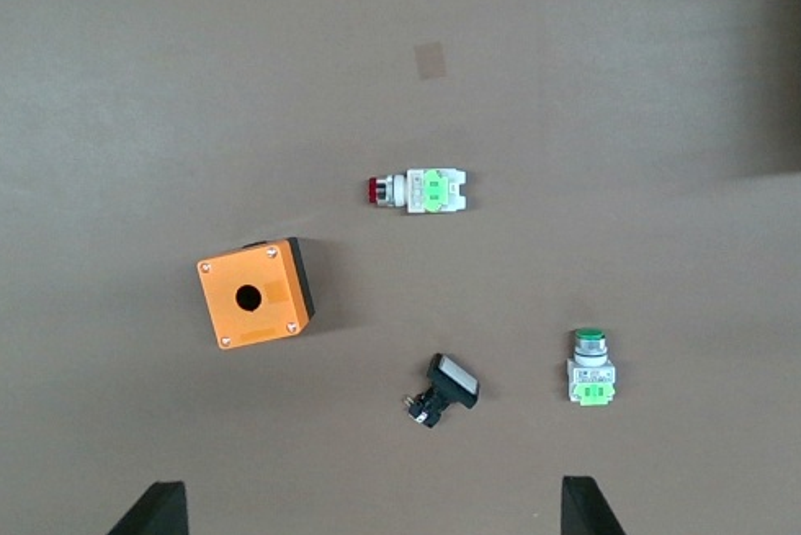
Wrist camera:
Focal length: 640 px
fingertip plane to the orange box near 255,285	35.3 centimetres.
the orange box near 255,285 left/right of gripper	Left.
